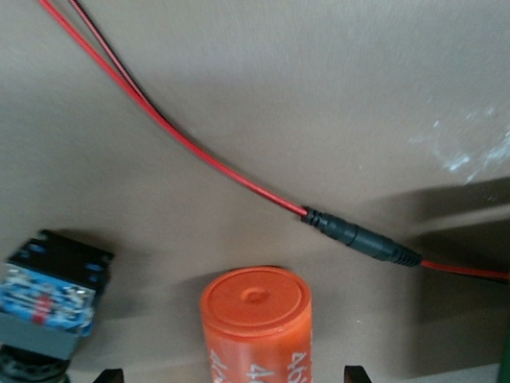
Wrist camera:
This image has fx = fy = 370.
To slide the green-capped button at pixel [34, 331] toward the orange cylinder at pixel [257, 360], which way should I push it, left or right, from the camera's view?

right

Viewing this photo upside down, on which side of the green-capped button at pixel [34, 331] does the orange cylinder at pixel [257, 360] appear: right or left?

left

